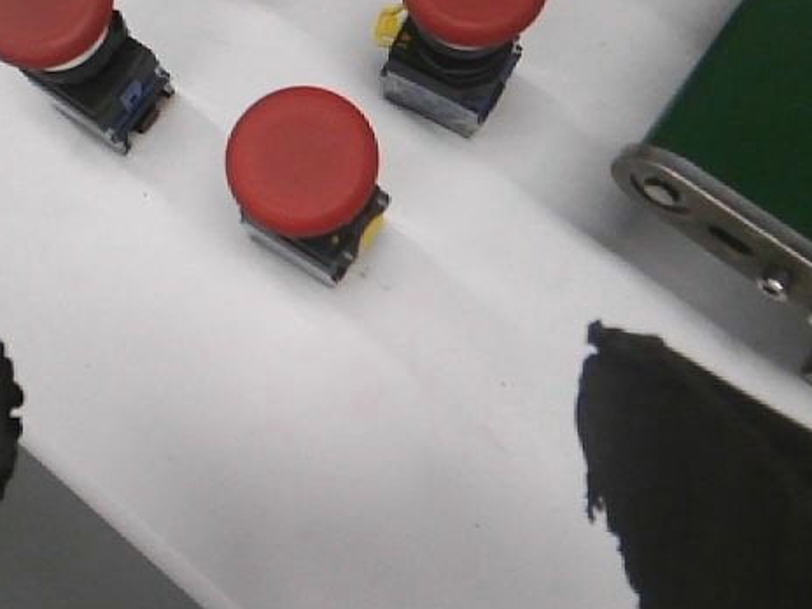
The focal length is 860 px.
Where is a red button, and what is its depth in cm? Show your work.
Position in the image: (303, 156)
Endpoints: (226, 162), (377, 162)
Span in the image = 377 - 226 = 151 px
Real span ~ 3.7 cm
Depth = focal length * real span / span in the image = 860 * 3.7 / 151 = 21.1 cm
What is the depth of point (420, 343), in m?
0.269
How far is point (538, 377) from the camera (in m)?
0.264
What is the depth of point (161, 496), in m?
0.260
